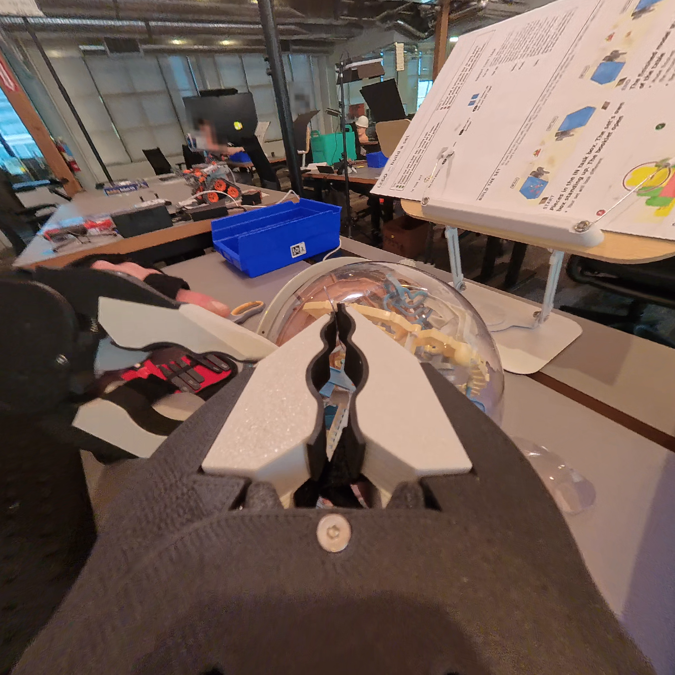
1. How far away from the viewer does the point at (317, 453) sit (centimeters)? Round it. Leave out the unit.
7
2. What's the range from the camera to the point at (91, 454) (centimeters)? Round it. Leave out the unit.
33
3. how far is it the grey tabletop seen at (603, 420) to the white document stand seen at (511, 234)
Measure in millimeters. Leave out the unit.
224
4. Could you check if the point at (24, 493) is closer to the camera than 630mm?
yes
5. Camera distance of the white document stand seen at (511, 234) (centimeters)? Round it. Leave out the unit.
33
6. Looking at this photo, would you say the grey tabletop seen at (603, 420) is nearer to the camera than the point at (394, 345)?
no
